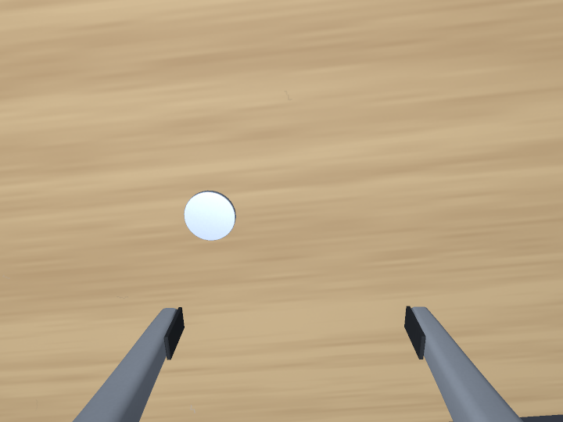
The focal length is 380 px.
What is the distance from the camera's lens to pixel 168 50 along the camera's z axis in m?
0.125

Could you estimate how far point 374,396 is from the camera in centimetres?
16.4

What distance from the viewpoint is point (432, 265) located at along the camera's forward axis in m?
0.145

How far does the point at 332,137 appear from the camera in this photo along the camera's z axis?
132mm

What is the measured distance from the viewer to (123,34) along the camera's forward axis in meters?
0.124

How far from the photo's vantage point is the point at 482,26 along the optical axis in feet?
0.396

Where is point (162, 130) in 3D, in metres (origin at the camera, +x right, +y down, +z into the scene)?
(-0.041, -0.028, 0.132)

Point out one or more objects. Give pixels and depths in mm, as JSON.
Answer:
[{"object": "coin", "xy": [209, 215], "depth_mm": 139}]

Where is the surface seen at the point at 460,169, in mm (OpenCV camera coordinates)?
(62, -14, 134)

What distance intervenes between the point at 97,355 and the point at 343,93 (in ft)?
0.470

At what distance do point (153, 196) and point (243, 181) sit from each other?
0.033 metres

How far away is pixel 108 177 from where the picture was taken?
13.8cm

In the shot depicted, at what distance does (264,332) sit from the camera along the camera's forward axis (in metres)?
0.156

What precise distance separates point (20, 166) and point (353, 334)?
0.140 m
